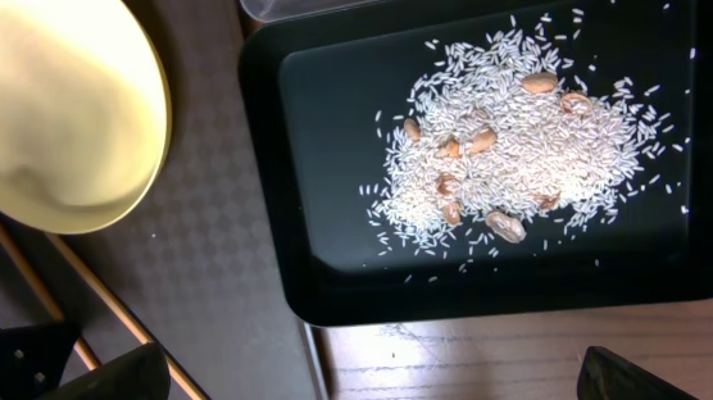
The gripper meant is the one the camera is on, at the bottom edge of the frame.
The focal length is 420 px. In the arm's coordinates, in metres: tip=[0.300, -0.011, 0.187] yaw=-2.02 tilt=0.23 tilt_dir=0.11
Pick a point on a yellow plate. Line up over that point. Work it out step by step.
Yellow plate: at (50, 116)
Spot straight below the gripper: (405, 214)
Error right in the image ≈ -0.261 m
Error up in the image ≈ 0.066 m
Image right, in the arm's axes = (cos(yaw), sin(yaw)) = (cos(-2.02), sin(-2.02)) = (-0.434, -0.901)
Image up, in the arm's axes = (-sin(yaw), cos(yaw)) = (0.901, -0.434)
Move = error right × image right + error up × image up = -0.261 × (-0.434, -0.901) + 0.066 × (0.901, -0.434) = (0.173, 0.207) m
Goal = tip + move = (0.300, -0.011) + (0.173, 0.207) = (0.473, 0.196) m
Distance to move = √(0.173² + 0.207²) = 0.270 m
Lined up to begin with (within 0.02 m)? 0.270 ≥ 0.02, so no
